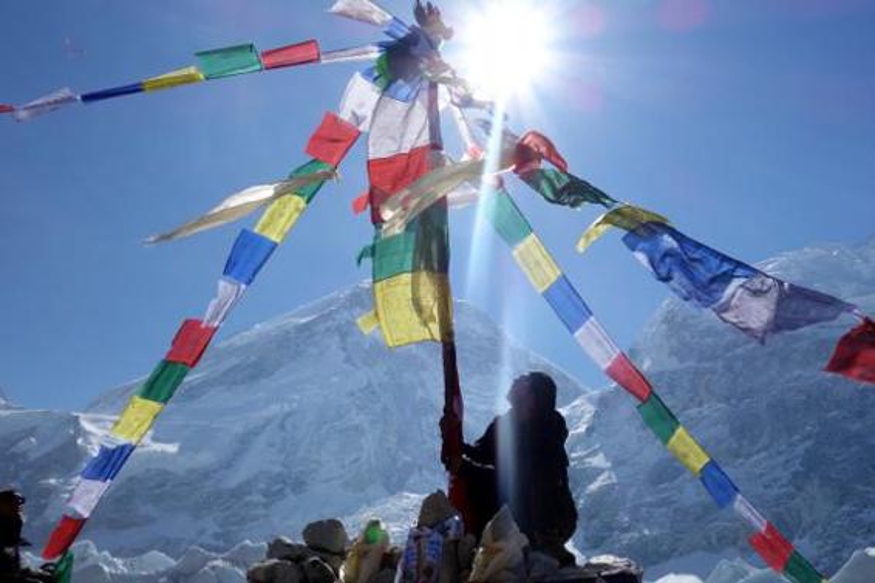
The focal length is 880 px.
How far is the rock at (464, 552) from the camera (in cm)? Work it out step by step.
Edge pixels: (468, 532), (458, 573)
Real size ≈ 33.1 cm
Size in pixels = √((468 - 458)² + (573 - 532)²) = 42 px
Distance = focal length × real size / size in pixels = 880 × 33.1 / 42 = 693.5 cm
